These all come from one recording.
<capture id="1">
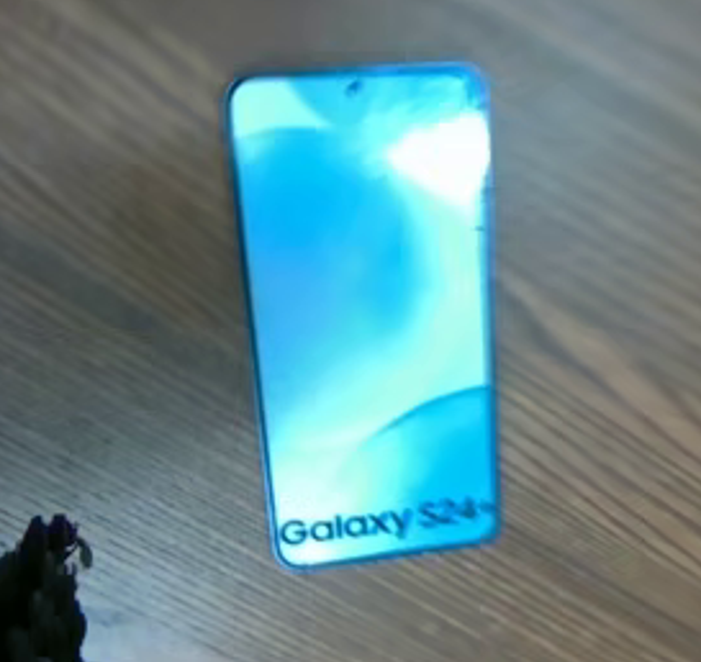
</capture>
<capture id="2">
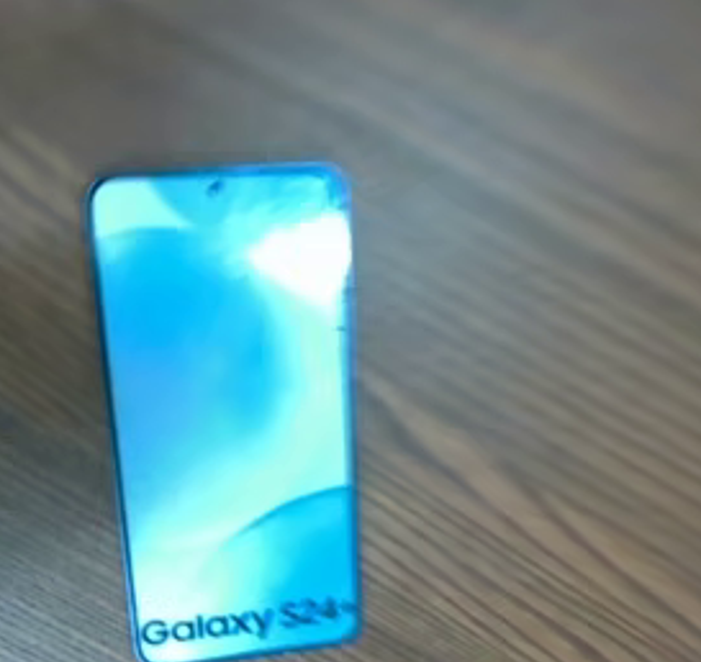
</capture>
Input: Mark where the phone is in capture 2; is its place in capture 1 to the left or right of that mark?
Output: Right.
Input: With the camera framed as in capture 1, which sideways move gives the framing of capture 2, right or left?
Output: Right.
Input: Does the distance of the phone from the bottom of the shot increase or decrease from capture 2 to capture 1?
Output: Increase.
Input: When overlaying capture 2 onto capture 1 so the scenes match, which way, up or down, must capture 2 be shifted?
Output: Up.
